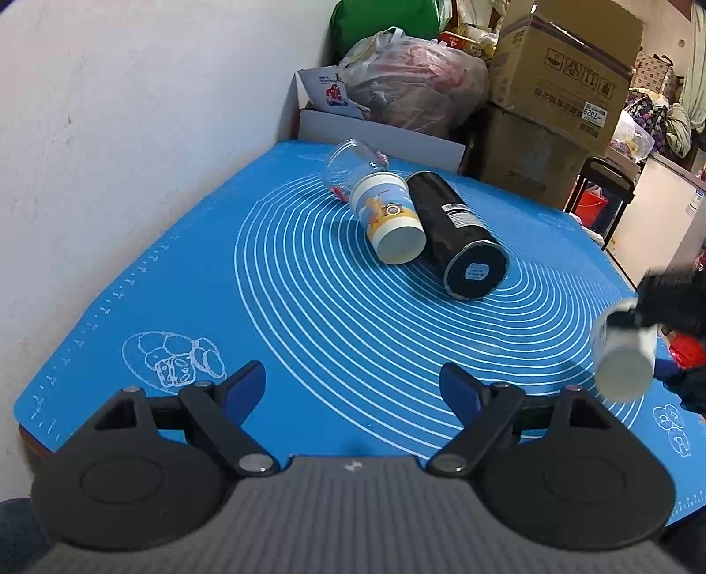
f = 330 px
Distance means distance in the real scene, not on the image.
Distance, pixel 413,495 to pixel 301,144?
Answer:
About 68.8 centimeters.
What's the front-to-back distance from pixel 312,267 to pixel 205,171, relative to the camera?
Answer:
Pixel 205,171 is 8.5 centimeters farther back.
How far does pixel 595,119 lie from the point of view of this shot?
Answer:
I'd say 49.0 centimeters.
